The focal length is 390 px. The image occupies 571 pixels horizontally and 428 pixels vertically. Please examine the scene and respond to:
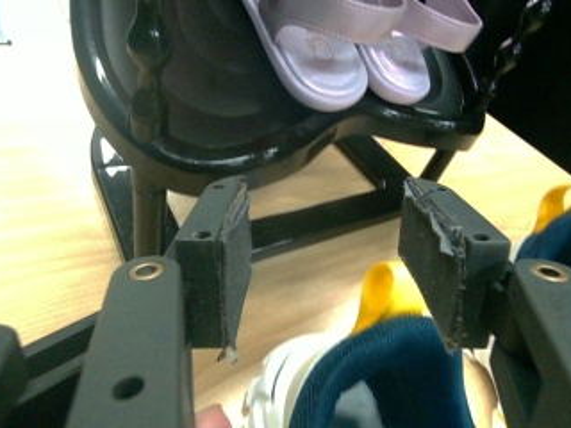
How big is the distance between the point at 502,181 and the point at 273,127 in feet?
1.16

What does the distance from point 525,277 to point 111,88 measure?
0.17m

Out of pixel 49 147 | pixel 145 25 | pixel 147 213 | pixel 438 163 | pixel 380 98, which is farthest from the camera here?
pixel 438 163

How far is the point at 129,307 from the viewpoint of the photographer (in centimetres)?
6.5

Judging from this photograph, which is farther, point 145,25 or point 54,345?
point 145,25

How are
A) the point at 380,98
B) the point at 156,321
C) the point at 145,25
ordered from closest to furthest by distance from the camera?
1. the point at 156,321
2. the point at 145,25
3. the point at 380,98

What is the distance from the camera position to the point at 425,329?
137 mm

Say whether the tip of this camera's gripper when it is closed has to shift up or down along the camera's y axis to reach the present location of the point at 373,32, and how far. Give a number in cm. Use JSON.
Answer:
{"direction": "up", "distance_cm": 7.8}

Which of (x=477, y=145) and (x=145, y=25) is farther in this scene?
(x=477, y=145)

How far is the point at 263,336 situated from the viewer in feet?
0.77

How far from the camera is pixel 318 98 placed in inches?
7.90

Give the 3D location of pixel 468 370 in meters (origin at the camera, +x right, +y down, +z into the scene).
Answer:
(0.122, 0.104, 0.251)

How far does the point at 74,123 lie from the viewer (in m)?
0.33

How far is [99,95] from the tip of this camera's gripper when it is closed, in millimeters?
118

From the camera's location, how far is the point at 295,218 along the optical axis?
29.5cm

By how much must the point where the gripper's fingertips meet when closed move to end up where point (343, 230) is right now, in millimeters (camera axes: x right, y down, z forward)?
(37, 18, 200)

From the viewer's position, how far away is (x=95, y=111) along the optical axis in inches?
6.74

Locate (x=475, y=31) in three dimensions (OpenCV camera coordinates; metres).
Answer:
(0.107, -0.103, 0.213)

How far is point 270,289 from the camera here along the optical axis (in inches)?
10.21

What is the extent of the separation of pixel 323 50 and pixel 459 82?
5.91 inches

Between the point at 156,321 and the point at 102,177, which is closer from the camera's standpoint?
the point at 156,321

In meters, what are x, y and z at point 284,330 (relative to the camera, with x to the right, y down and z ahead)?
(0.000, 0.073, 0.241)

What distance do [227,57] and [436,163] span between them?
0.21 m

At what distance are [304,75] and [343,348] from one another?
5.29 inches

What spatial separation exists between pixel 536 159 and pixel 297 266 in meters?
0.41

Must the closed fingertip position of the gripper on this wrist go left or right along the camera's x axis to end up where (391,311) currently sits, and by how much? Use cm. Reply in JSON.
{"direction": "right", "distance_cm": 3.0}

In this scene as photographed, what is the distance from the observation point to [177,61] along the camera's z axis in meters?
0.20
